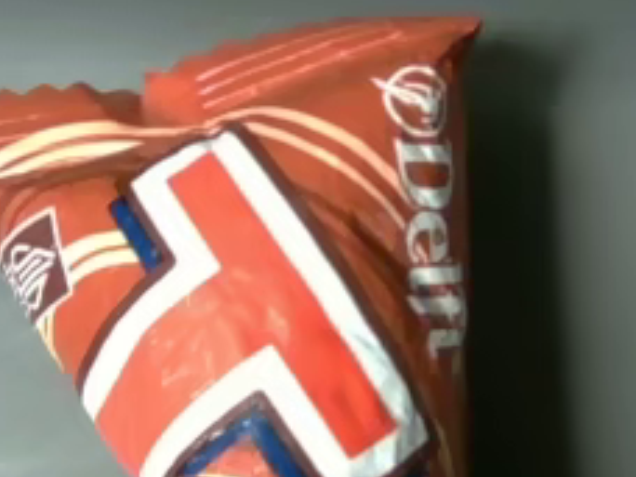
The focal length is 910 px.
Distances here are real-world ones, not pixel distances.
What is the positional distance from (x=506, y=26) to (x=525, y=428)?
46 mm

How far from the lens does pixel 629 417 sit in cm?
9.8

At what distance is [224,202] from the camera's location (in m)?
0.078

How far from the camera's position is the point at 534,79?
10.5 cm

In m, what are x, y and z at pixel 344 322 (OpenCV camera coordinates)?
(0.002, 0.007, 0.074)

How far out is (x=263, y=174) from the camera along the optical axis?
0.079 m

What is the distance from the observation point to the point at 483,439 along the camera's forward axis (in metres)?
0.099

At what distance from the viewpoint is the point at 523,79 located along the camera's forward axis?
0.105 m

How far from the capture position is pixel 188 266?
0.252 feet

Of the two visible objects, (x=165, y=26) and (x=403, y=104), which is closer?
(x=403, y=104)

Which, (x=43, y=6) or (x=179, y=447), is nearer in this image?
(x=179, y=447)

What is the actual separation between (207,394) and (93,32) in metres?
0.053

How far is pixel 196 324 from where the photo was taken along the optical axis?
0.075m

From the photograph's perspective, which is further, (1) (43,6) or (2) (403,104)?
(1) (43,6)

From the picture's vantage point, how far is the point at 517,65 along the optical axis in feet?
0.345

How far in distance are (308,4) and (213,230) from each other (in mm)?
40

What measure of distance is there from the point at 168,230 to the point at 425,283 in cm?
2.2

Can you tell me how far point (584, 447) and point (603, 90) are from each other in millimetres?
40

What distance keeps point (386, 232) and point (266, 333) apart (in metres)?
0.014

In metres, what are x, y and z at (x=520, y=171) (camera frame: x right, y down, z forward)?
(0.023, -0.007, 0.104)

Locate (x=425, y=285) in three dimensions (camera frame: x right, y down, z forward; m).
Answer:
(0.009, 0.004, 0.078)
